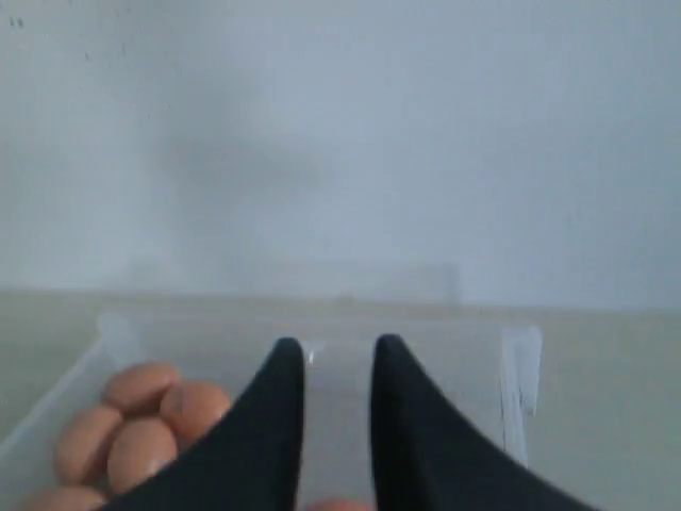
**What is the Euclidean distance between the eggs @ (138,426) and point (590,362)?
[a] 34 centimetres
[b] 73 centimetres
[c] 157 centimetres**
[a]

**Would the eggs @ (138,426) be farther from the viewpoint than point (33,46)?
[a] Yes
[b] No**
[b]

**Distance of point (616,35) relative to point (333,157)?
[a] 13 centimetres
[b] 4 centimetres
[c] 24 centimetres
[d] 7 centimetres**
[c]

